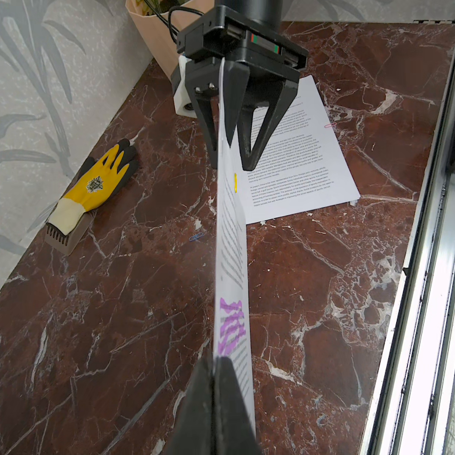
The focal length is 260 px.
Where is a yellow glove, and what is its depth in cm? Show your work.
Pixel: (109, 173)
Edges: (48, 222), (133, 147)
Apparent span = sqrt((133 - 48)^2 + (222 - 147)^2) = 113 px
Physical span: about 23.6 cm
Distance = focal length * physical span / apparent span = 260 * 23.6 / 113 = 54.3 cm
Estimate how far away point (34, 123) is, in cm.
55.9
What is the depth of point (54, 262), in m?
0.555
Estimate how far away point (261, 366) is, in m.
0.377
